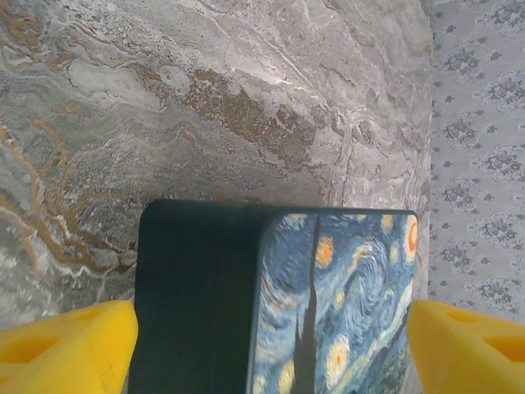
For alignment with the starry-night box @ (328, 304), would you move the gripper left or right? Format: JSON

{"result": "right"}

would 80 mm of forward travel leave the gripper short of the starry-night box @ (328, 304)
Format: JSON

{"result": false}

